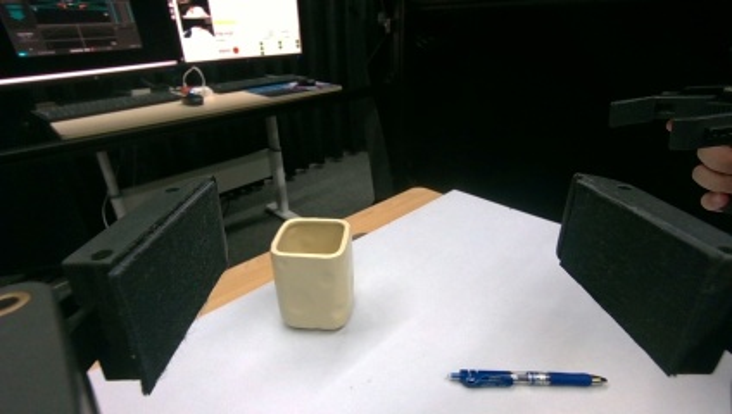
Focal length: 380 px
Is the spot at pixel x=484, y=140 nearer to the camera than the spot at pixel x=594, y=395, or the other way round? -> spot at pixel x=594, y=395
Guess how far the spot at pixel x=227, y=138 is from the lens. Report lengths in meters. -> 2.16
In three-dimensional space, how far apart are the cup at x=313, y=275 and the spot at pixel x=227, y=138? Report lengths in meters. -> 1.97
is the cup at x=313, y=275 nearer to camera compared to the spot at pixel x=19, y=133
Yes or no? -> yes
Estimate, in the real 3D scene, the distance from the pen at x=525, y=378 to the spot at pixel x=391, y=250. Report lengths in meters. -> 0.27
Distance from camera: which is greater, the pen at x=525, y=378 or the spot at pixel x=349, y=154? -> spot at pixel x=349, y=154
